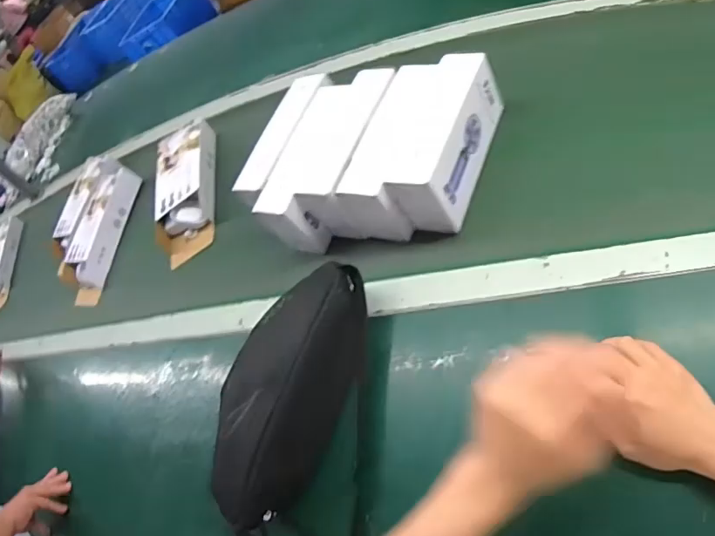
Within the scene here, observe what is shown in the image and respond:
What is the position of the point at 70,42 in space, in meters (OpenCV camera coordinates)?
(-2.542, -1.785, 3.746)

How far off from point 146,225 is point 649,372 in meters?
0.854

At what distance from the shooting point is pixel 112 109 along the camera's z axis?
55.76 inches

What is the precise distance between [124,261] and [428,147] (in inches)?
25.56

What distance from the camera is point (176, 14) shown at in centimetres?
287.1

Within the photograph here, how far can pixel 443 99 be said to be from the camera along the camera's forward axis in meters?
0.573

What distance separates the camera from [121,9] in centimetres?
345.5

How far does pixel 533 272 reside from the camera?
0.529 m

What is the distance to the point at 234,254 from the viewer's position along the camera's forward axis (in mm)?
775

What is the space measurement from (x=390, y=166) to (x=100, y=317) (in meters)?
0.630

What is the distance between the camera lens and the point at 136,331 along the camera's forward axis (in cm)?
80.4

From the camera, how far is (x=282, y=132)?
0.685 m

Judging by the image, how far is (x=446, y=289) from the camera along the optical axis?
572 millimetres

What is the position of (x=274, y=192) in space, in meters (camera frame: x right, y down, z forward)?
(-0.102, -0.088, 0.640)

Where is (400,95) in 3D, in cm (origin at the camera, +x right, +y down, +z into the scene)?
(4.3, -20.1, 61.0)
